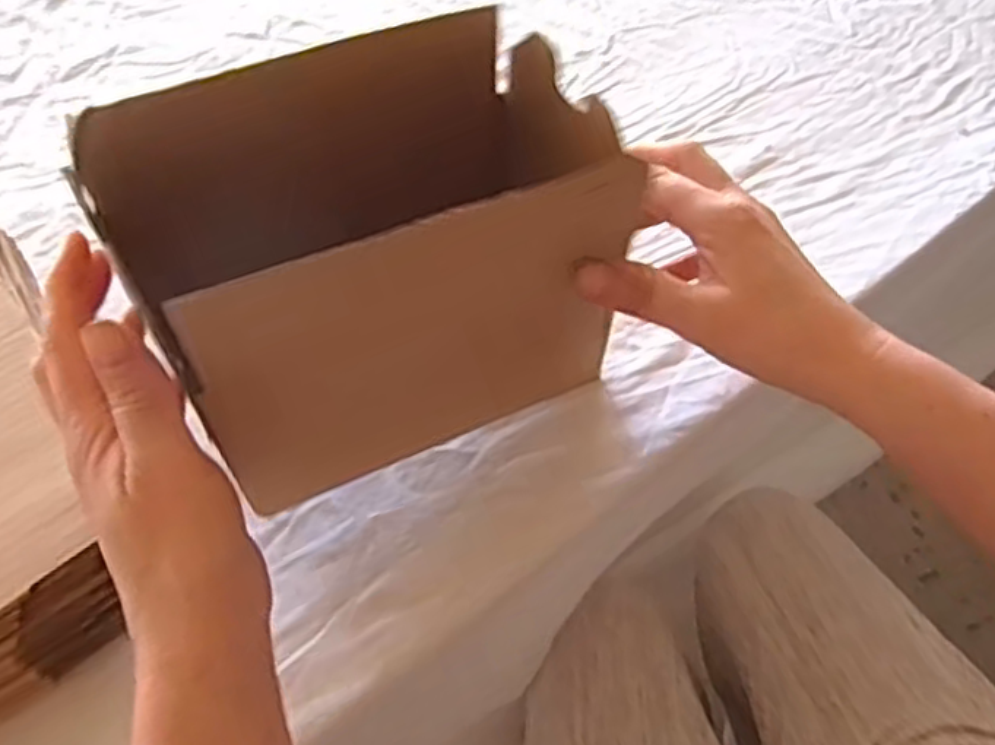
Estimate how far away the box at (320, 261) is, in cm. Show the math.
Opposite edges: (143, 322), (615, 123)
Actual size ≈ 23.8 cm
Size in the image = √((615 − 143)² + (322 − 123)²) = 512 px
Focal length ≈ 910 px
Depth = focal length × actual size ÷ size in the image = 910 × 23.8 ÷ 512 = 42.3 cm
